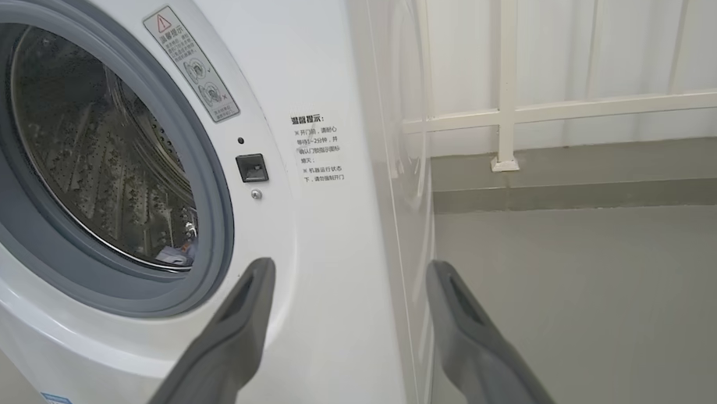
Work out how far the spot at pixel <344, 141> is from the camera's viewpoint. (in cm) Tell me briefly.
Close to 23.5cm.

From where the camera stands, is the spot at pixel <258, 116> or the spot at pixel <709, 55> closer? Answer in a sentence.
It's the spot at pixel <258, 116>.

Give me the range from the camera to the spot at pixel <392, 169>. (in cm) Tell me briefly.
About 28.8cm from the camera.

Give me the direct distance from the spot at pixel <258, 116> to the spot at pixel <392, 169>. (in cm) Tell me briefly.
roughly 10.3cm

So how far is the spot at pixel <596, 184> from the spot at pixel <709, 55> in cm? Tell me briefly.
Roughly 35.3cm.

